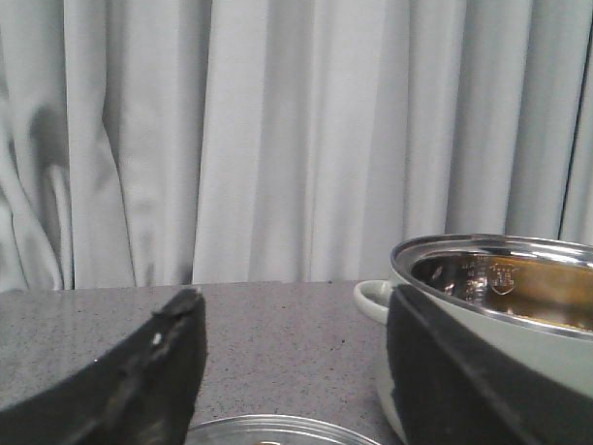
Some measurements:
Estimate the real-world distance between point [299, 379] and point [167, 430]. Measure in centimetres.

Roughly 39.4cm in a straight line.

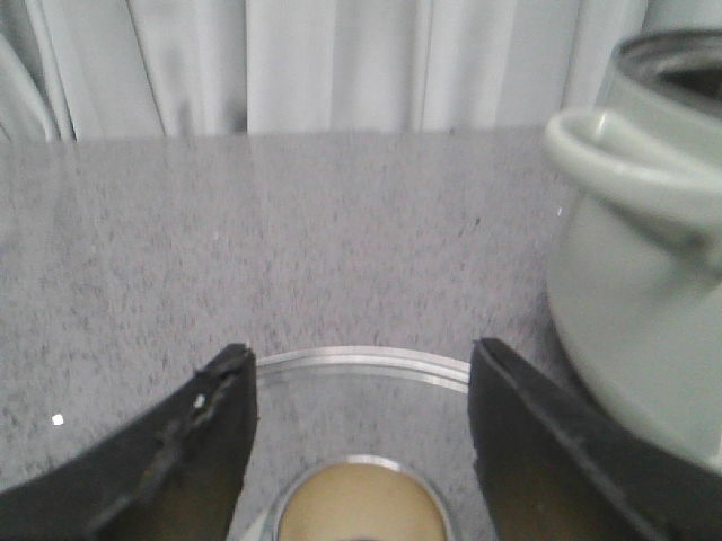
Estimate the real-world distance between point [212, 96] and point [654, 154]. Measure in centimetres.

Roughly 44.0cm in a straight line.

